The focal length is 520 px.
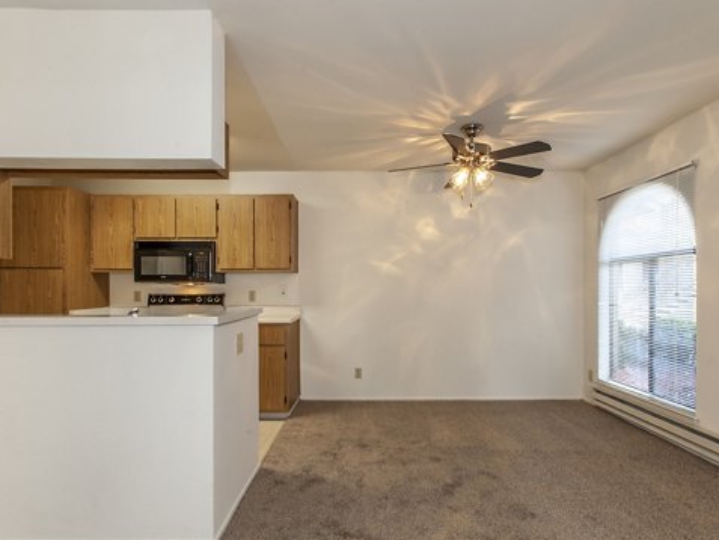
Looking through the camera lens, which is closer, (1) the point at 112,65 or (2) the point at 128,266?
(1) the point at 112,65

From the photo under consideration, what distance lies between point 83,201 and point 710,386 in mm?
5391

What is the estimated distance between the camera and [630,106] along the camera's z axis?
3591mm

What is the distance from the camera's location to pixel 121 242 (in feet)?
16.4

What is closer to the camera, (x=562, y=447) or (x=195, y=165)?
(x=195, y=165)

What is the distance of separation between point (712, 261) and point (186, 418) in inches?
139

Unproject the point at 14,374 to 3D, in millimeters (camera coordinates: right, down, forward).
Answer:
(-1586, 481, 2356)

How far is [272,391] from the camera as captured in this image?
468 cm

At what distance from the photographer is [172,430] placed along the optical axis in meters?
2.37

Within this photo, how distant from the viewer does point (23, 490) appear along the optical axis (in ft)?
7.68

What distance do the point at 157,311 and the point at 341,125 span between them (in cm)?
232

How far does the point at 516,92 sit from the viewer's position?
10.9ft

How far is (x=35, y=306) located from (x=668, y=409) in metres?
5.25

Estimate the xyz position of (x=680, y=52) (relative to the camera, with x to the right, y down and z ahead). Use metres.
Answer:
(1.72, -1.17, 2.78)

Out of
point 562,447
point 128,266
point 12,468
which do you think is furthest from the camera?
point 128,266

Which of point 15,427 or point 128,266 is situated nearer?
point 15,427

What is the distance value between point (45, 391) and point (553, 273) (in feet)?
15.6

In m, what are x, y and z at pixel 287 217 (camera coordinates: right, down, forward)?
(-0.71, -0.51, 5.06)

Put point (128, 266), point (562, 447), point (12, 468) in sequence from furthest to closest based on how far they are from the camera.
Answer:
point (128, 266), point (562, 447), point (12, 468)

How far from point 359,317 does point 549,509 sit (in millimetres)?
2997

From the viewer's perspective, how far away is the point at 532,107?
11.7 feet

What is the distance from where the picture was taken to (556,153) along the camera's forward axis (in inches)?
189

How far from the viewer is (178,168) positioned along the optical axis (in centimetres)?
261
